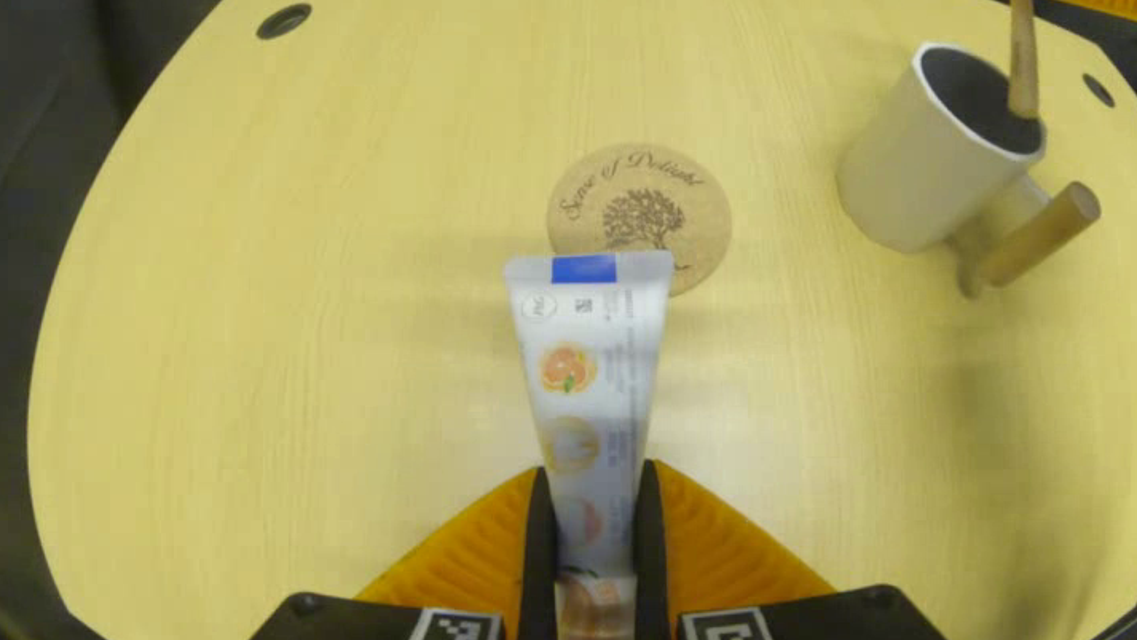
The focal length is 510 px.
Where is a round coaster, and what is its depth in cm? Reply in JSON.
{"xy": [640, 198], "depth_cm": 31.2}
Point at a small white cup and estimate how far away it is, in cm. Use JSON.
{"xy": [946, 146], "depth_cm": 20.7}
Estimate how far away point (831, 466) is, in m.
0.232
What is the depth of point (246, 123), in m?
0.355
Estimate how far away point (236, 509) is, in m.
0.212
